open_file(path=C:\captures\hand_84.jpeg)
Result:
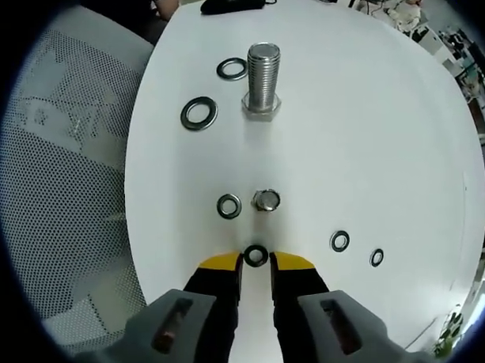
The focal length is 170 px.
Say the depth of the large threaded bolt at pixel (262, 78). Maybe 8.9 cm.
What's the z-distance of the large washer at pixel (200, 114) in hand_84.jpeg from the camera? Looks like 14.3 cm.
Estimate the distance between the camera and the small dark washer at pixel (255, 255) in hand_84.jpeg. Looks like 12.4 cm.
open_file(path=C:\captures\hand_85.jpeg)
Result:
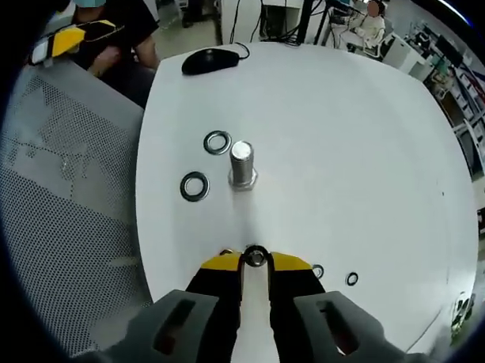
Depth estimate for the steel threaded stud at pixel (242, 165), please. Approximately 13.5 cm.
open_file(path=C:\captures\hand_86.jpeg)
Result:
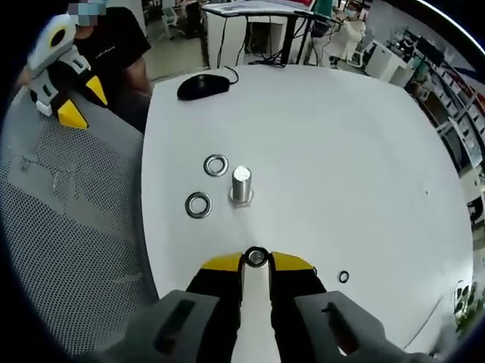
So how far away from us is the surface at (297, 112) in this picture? Around 29.5 cm.
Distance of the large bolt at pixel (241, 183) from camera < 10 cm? Nope.
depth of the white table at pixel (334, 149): It's 26.0 cm away.
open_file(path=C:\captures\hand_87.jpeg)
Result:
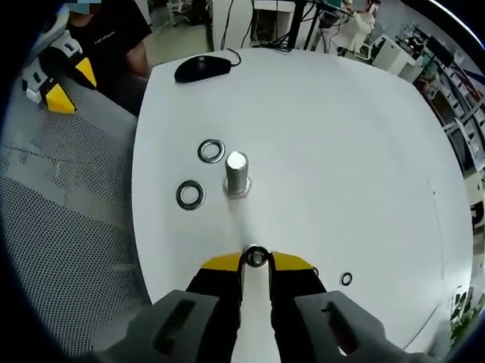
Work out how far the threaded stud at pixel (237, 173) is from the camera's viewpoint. I'd estimate 13.8 cm.
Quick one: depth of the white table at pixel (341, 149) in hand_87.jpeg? Approximately 22.3 cm.
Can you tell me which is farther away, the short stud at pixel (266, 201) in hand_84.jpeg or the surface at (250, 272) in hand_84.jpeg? The surface at (250, 272) in hand_84.jpeg is further away.
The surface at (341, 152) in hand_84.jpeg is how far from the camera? Somewhere near 12.9 cm.
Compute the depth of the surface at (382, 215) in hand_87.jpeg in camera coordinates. 18.7 cm.
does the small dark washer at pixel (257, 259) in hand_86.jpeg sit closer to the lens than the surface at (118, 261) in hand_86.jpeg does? Yep.
